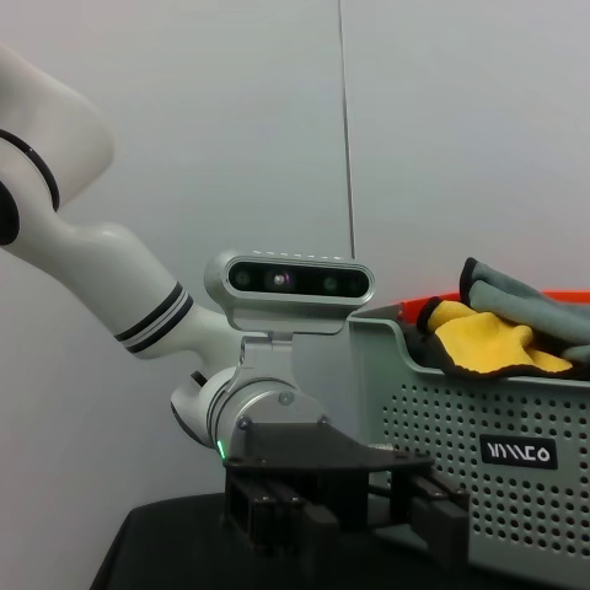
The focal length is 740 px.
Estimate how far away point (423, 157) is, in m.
0.758
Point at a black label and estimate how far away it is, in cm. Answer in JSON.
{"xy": [518, 451], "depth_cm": 53.2}
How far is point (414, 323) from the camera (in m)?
0.708
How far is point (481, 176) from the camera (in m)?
0.773
